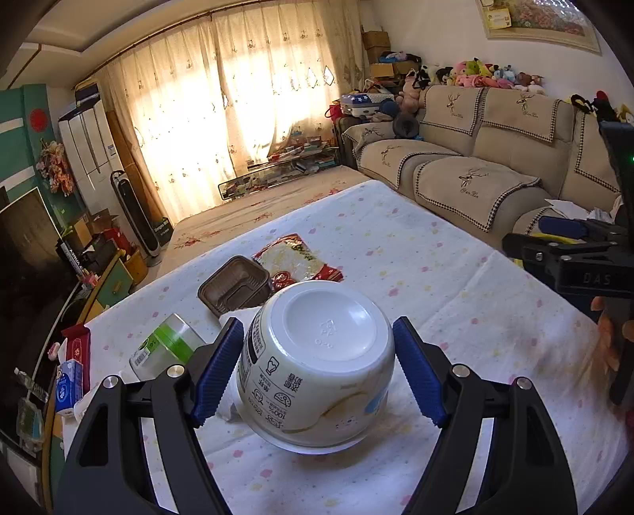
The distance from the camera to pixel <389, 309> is 21.5 cm.
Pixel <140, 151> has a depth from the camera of 190.4 cm.
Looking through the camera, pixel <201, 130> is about 208.2 cm away.
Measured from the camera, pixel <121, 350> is 22.0 cm away.
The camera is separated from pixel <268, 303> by 10.5 cm.
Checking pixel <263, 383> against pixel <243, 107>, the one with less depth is pixel <263, 383>.
